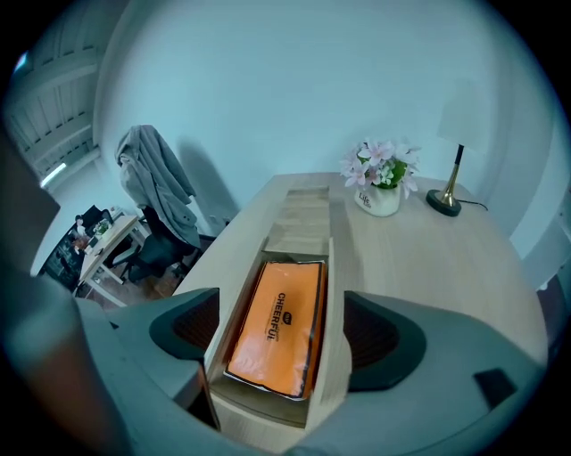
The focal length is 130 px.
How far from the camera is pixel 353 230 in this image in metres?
0.31

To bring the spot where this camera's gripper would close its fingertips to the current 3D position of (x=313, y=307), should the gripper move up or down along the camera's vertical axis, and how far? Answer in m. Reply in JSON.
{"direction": "down", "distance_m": 0.035}

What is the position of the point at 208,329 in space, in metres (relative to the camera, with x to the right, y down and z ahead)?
(-0.042, 0.060, 0.061)

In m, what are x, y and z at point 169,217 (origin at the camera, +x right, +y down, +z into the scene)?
(-0.638, -0.054, 0.634)

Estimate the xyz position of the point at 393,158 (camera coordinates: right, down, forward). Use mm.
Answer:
(226, -138, 208)

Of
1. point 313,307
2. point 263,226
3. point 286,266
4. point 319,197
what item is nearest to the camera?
point 313,307

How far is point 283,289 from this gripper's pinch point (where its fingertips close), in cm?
5.8

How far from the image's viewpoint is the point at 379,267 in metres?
0.22

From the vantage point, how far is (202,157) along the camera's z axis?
76.9 centimetres

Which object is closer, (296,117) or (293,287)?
(293,287)

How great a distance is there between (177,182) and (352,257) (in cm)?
103.1

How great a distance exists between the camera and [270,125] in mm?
535

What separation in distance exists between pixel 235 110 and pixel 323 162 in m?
0.50

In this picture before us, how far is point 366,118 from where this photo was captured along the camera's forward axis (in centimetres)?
38.8

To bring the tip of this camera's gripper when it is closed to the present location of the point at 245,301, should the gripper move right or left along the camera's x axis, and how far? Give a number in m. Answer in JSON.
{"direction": "left", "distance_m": 0.039}

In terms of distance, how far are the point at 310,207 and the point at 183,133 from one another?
3.365 feet

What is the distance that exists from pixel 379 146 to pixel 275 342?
14.82 inches

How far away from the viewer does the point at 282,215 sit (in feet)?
0.99

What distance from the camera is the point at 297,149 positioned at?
1.877ft

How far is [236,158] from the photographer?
703 millimetres

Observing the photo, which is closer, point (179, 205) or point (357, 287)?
point (357, 287)

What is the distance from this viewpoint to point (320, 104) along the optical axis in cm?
41.7

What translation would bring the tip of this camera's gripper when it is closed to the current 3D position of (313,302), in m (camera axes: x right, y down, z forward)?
(0.043, 0.031, 0.030)

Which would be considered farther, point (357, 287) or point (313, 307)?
point (357, 287)

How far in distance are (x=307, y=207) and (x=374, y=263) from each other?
18.1 cm

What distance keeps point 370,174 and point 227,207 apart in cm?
95.3

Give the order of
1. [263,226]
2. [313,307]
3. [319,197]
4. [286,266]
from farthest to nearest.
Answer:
[263,226] → [319,197] → [286,266] → [313,307]
